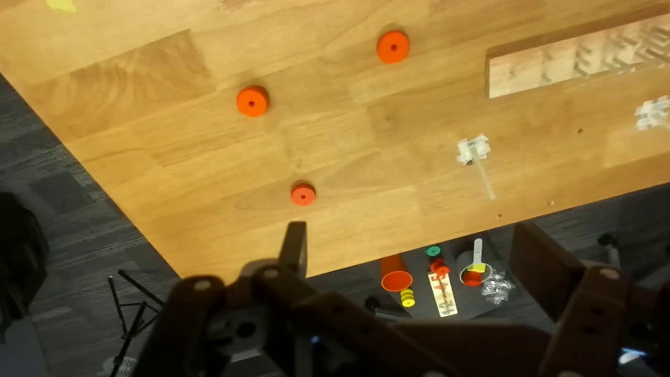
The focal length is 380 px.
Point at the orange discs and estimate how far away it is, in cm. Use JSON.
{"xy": [303, 193], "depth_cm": 57.3}
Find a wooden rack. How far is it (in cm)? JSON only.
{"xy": [504, 84], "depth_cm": 48.8}
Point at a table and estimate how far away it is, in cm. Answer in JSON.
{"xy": [183, 157], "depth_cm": 53.2}
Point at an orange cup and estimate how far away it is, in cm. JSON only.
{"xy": [396, 272], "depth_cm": 97.5}
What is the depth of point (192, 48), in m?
0.45
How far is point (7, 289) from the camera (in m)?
1.38
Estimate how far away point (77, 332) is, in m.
1.90
